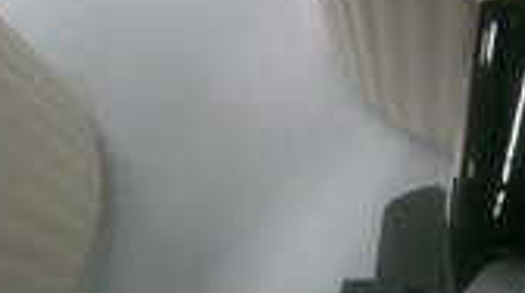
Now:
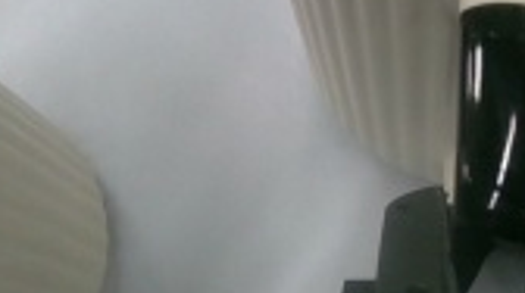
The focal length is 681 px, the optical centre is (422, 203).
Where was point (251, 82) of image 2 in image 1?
[263, 28]
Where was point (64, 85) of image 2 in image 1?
[58, 23]
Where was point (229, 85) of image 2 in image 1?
[239, 30]
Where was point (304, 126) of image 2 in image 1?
[320, 76]
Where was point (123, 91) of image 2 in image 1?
[123, 32]
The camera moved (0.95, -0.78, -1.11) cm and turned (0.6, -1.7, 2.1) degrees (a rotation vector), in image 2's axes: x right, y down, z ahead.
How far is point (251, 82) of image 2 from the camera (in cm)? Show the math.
Match in image 1: (263, 28)
Lens distortion: small
Without the rotation = (263, 28) rotated by (-0.6, 1.7, -2.1) degrees = (278, 42)
Parallax in y = 42 - 82 = -40 px
Pixels from centre = 42 - 203 = -161 px
Depth = (focal length * move down - pixels from centre * move ahead) / parallax = (681 * (-0.78) - (-161) * (-1.11)) / (-40) = (-531.18 - 178.71) / (-40) = -709.89 / (-40) = 17.7 cm
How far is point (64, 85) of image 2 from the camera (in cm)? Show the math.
Match in image 1: (58, 23)
Lens distortion: small
Without the rotation = (58, 23) rotated by (-0.6, 1.7, -2.1) degrees = (78, 46)
Parallax in y = 46 - 85 = -39 px
Pixels from centre = 46 - 203 = -157 px
Depth = (focal length * move down - pixels from centre * move ahead) / parallax = (681 * (-0.78) - (-157) * (-1.11)) / (-39) = (-531.18 - 174.27) / (-39) = -705.45 / (-39) = 18.1 cm
